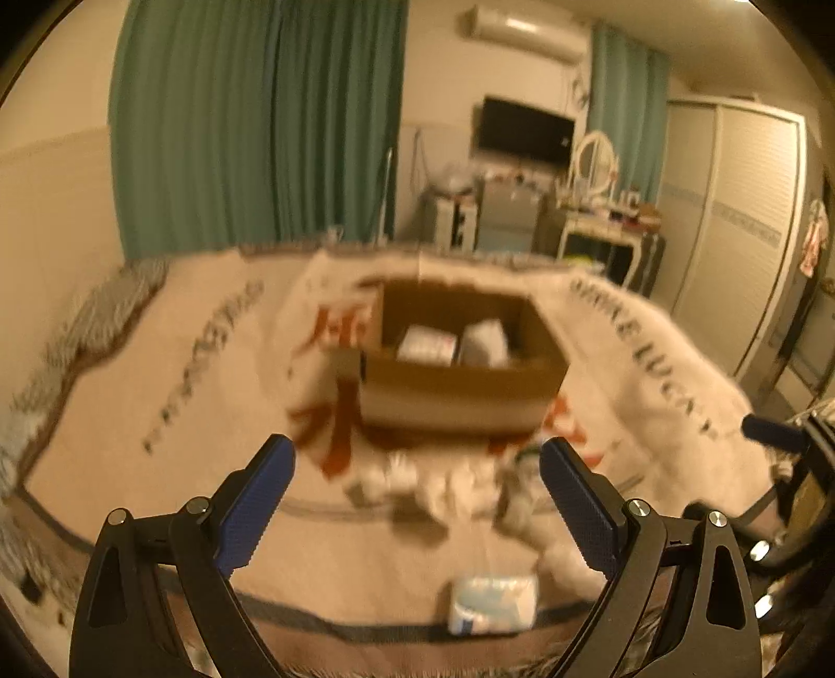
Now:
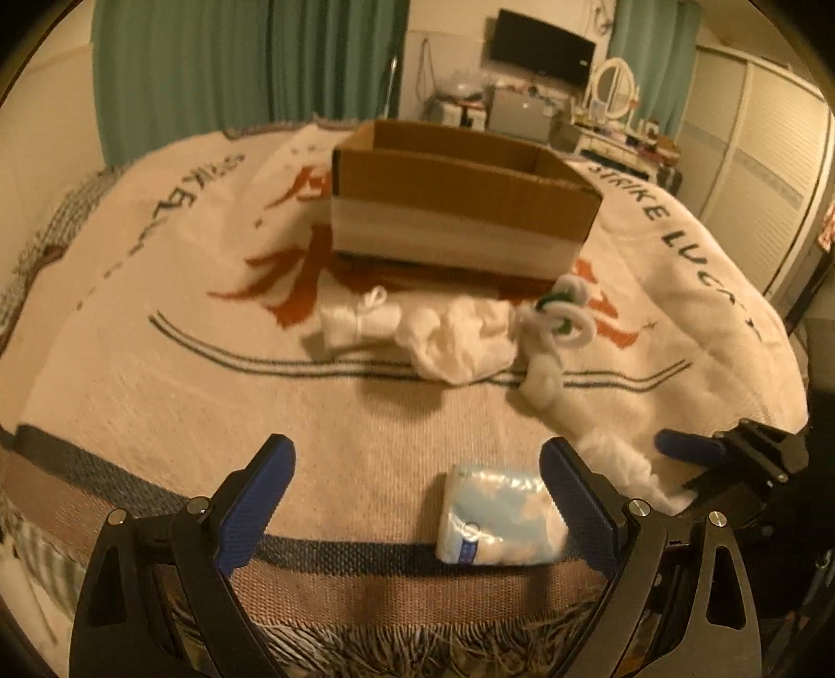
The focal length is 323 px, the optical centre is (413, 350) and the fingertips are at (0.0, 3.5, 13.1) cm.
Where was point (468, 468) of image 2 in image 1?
[466, 575]
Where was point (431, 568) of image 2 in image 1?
[445, 638]
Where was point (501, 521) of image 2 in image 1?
[488, 607]
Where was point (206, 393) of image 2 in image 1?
[280, 531]
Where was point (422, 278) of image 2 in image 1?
[430, 435]
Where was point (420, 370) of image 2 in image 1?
[432, 516]
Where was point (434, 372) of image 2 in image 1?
[442, 518]
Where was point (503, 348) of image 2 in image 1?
[489, 495]
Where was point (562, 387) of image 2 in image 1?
[532, 517]
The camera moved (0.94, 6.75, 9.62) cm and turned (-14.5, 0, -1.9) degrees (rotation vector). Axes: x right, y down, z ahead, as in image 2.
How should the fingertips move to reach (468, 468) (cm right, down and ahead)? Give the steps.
Match in image 1: (466, 575)
Lens distortion: too large to triangulate
Depth by eye ≈ 15.3 cm
Right of the camera ≈ 2.7 cm
Down from the camera ≈ 5.9 cm
Offset = (right, down, depth) − fingertips = (2.7, 5.9, 15.3) − (0.0, 3.5, 13.1) = (2.7, 2.4, 2.2) cm
Between the fingers? no
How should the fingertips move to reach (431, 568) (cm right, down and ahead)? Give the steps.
Match in image 1: (445, 638)
Lens distortion: too large to triangulate
Depth by eye ≈ 14.1 cm
Right of the camera ≈ 0.9 cm
Down from the camera ≈ 11.4 cm
Offset = (right, down, depth) − fingertips = (0.9, 11.4, 14.1) − (0.0, 3.5, 13.1) = (0.9, 7.9, 1.0) cm
Between the fingers? no
